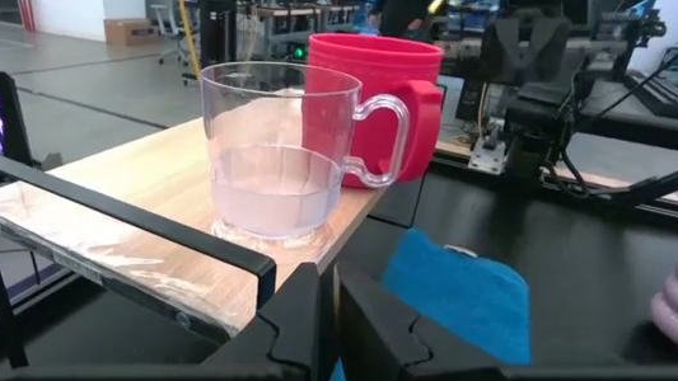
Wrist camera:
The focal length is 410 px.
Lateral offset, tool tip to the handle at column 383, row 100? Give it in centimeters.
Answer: It's 3.2 cm to the right.
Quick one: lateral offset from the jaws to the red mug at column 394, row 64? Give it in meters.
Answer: For the red mug at column 394, row 64: 0.049 m to the right.
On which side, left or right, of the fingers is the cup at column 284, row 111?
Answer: Left, that's it.
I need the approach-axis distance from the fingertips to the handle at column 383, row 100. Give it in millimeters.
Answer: About 95 mm.
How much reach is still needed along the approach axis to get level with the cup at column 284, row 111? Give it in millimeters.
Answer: Still 70 mm.
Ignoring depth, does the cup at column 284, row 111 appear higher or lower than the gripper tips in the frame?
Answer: In the frame, the cup at column 284, row 111 appears higher than the gripper tips.
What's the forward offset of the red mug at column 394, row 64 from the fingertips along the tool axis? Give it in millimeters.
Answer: Around 150 mm to go.
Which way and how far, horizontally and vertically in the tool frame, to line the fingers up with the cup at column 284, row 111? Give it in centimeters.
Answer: The in-plane displacement from the gripper axis to the cup at column 284, row 111 amounts to 1.2 cm to the left and 3.8 cm up.
